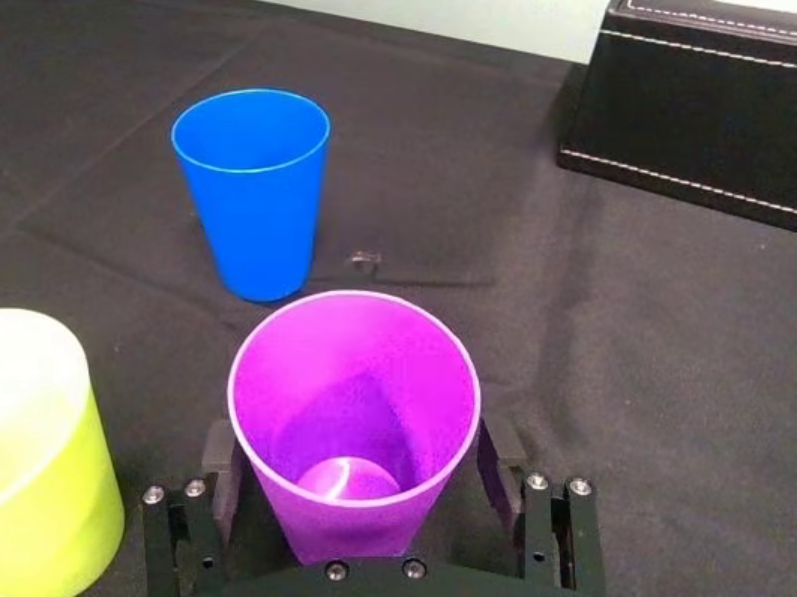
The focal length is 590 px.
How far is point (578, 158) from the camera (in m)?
0.348
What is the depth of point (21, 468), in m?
0.202
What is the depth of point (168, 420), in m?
0.234
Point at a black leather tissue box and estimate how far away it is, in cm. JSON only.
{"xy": [685, 116], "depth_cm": 30.5}
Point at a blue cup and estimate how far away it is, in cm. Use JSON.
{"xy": [251, 146], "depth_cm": 27.9}
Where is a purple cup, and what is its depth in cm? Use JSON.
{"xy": [354, 387], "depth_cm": 18.4}
